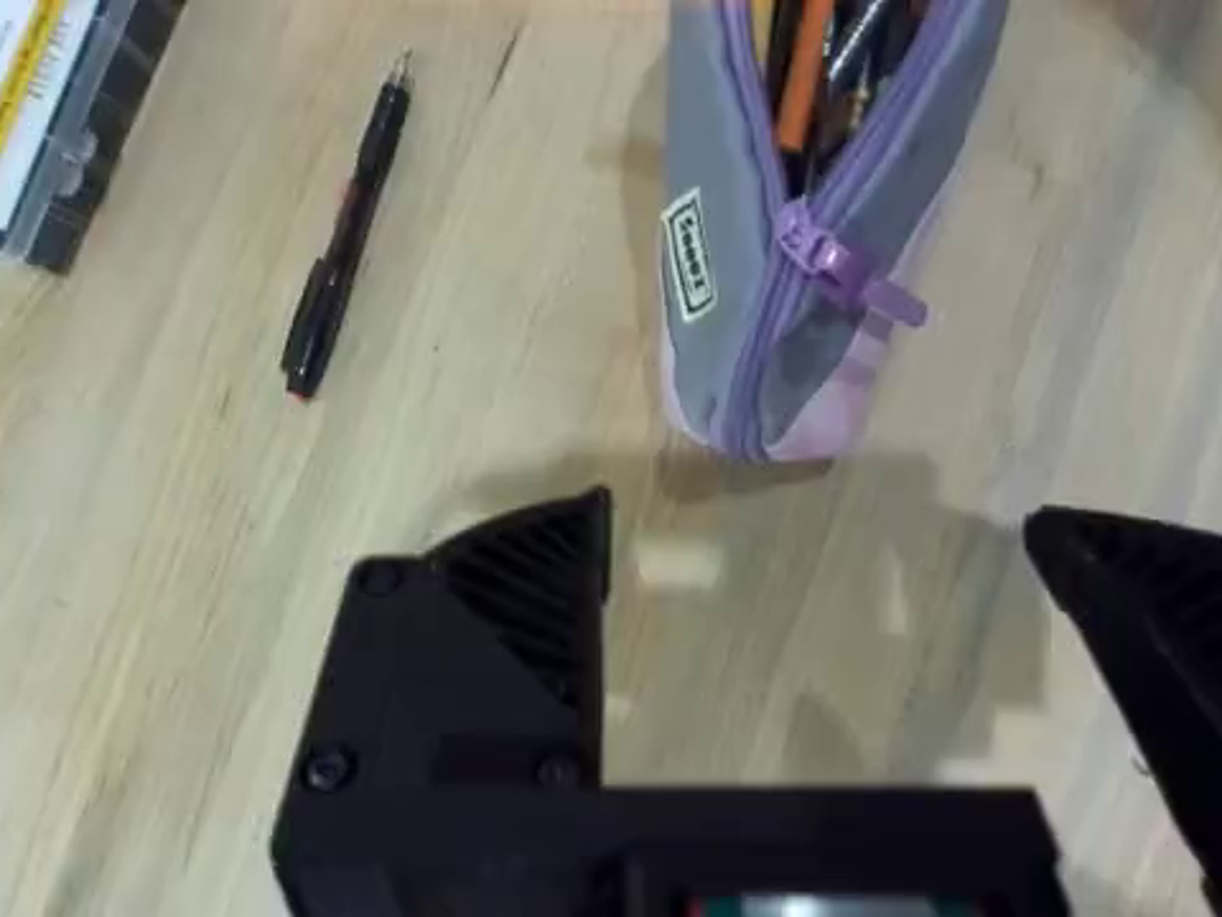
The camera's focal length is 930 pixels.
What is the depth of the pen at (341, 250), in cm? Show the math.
Real size ≈ 14.6 cm
Endpoints: (294, 393), (407, 52)
Size in pixels = sqrt((407 - 294)^2 + (393 - 52)^2) = 359 px
Depth = focal length * real size / size in pixels = 930 * 14.6 / 359 = 37.8 cm
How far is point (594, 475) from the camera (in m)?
0.35
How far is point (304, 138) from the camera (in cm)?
37.6
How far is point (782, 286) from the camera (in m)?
0.27
